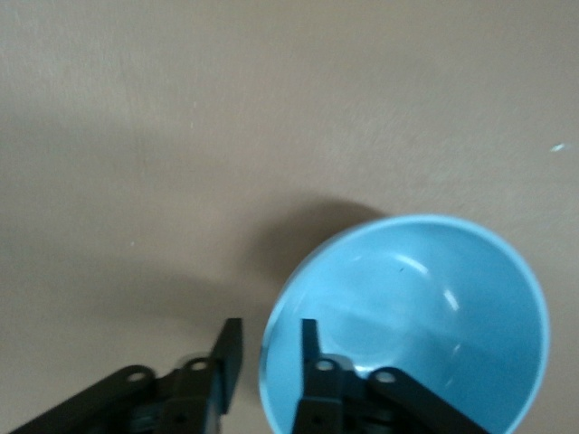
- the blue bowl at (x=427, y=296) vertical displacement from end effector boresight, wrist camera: up 0.02 m
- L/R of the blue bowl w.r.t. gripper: right
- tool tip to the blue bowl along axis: 0.03 m
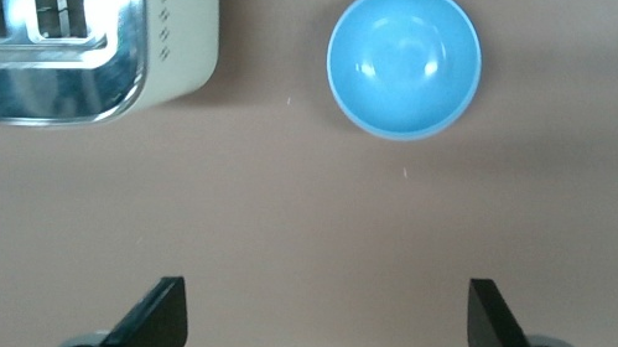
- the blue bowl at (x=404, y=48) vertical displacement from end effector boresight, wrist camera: up 0.11 m
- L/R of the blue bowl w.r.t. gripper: right
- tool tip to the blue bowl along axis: 0.30 m
